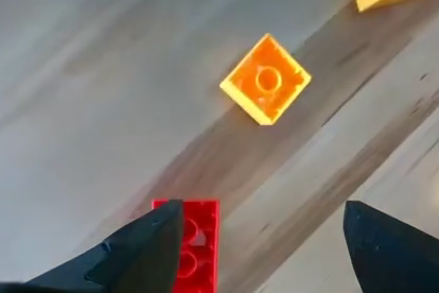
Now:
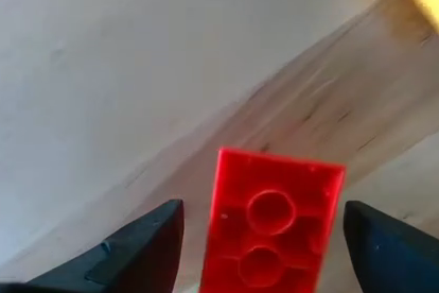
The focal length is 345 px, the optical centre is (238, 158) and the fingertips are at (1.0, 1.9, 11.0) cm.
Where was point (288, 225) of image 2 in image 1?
[194, 237]
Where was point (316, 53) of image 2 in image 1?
[199, 141]
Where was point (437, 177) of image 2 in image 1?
[278, 200]
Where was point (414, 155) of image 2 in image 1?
[262, 190]
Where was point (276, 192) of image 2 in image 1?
[186, 220]
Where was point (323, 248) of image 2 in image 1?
[216, 249]
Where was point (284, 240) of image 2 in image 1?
[196, 246]
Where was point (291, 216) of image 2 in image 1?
[195, 232]
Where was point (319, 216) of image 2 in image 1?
[212, 230]
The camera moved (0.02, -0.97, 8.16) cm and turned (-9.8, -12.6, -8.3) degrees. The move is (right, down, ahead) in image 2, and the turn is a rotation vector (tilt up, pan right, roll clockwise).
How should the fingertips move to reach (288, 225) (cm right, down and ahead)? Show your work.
In image 1: (194, 237)
Lens distortion: small
With the camera's turn undone = (194, 237) rotated by (9.8, 12.6, 8.3) degrees = (264, 175)
Parallax in y = 175 - 225 = -50 px
Pixels from centre = 175 - 158 = 17 px
Depth = (focal length * move down - pixels from centre * move ahead) / parallax = (345 * (-0.97) - 17 * 8.16) / (-50) = (-334.65 - 138.72) / (-50) = -473.37 / (-50) = 9.5 cm
Right of the camera = (x - centre x) * depth / focal length = (288 - 238) * 9.5 / 345 = 1.4 cm
Down from the camera = (y - centre y) * depth / focal length = (225 - 158) * 9.5 / 345 = 1.8 cm
Offset = (right, down, depth) - fingertips = (1.4, 1.8, 9.5) - (1.0, 1.9, 11.0) = (0.4, -0.1, -1.5) cm
If I closed now, would that point be between the fingertips? yes
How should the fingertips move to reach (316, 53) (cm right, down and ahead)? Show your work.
In image 1: (199, 141)
Lens distortion: small
With the camera's turn undone = (199, 141) rotated by (9.8, 12.6, 8.3) degrees = (282, 81)
Parallax in x = 282 - 316 = -34 px
Pixels from centre = 282 - 238 = 44 px
Depth = (focal length * move right - pixels from centre * move ahead) / parallax = (345 * 0.02 - 44 * 8.16) / (-34) = (6.9 - 359.04) / (-34) = -352.14 / (-34) = 10.4 cm
Right of the camera = (x - centre x) * depth / focal length = (316 - 238) * 10.4 / 345 = 2.4 cm
Down from the camera = (y - centre y) * depth / focal length = (53 - 158) * 10.4 / 345 = -3.2 cm
Offset = (right, down, depth) - fingertips = (2.4, -3.2, 10.4) - (1.0, 1.9, 11.0) = (1.4, -5.1, -0.6) cm
If I closed now, would that point be between the fingertips? no
